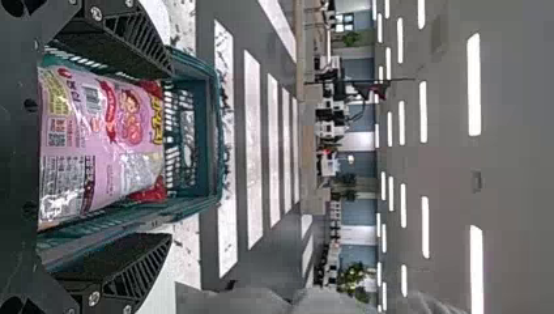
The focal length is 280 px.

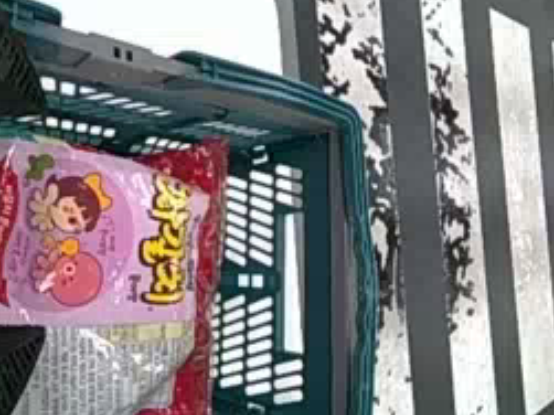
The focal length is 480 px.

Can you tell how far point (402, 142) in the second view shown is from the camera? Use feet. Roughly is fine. 7 feet
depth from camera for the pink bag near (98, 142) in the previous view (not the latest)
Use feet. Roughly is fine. 1 foot
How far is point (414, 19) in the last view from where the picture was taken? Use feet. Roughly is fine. 7 feet
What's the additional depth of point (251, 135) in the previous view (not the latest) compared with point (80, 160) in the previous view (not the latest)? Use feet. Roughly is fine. 10 feet
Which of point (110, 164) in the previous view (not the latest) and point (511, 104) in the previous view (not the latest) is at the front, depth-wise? Point (110, 164) in the previous view (not the latest)
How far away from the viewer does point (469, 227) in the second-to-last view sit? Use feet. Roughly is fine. 12 feet
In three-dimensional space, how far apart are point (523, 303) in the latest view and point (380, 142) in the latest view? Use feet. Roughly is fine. 5 feet
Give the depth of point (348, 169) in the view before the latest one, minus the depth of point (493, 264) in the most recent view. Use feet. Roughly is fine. 38 feet
